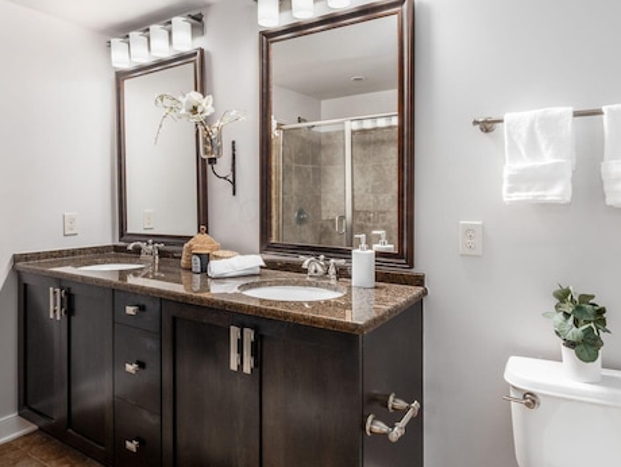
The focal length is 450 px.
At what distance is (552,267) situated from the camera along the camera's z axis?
143 centimetres

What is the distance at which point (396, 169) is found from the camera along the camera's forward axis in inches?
65.7

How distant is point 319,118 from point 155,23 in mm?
1263

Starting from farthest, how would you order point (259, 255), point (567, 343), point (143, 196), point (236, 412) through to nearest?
point (143, 196), point (259, 255), point (236, 412), point (567, 343)

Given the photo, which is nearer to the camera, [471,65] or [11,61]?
[471,65]

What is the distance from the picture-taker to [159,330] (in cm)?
169

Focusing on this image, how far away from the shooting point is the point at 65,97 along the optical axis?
8.08ft

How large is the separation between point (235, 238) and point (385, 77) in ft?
3.39

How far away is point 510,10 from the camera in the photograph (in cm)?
145

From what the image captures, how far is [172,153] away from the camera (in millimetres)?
2423

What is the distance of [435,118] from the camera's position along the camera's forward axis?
1601 mm

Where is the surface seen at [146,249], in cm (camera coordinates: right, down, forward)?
(-88, 8, 247)

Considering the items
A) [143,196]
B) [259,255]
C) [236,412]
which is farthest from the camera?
[143,196]

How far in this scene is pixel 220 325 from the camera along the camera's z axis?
4.94 feet

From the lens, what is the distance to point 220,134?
7.17 ft

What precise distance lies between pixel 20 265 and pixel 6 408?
72cm

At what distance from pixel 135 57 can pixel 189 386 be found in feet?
5.93

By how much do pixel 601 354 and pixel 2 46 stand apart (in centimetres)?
284

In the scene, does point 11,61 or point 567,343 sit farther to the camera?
point 11,61

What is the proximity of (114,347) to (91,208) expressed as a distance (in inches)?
42.1

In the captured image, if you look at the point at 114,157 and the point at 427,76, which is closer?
the point at 427,76

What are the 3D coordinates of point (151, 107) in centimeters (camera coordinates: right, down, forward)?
(-88, -71, 251)

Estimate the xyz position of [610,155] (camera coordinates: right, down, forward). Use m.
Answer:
(0.85, -0.22, 1.25)
